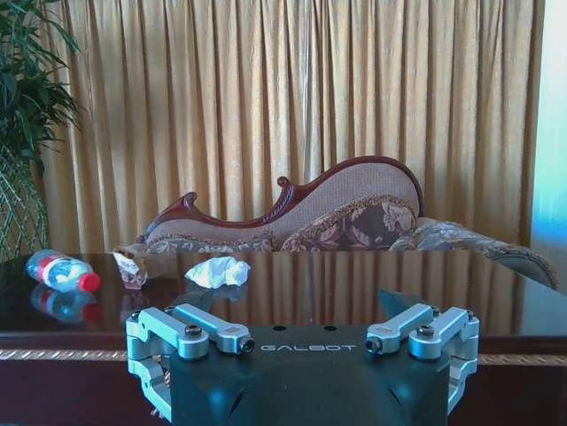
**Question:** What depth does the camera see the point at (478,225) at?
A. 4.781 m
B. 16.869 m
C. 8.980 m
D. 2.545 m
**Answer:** D. 2.545 m

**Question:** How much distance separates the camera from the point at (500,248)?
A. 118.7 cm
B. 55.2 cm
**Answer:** A. 118.7 cm

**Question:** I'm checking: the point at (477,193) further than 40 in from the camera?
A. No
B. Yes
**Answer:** B. Yes

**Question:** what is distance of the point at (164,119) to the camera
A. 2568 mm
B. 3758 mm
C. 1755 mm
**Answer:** A. 2568 mm

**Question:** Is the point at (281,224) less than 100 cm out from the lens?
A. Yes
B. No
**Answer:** B. No

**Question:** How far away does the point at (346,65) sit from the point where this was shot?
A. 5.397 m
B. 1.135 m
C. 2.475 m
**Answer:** C. 2.475 m

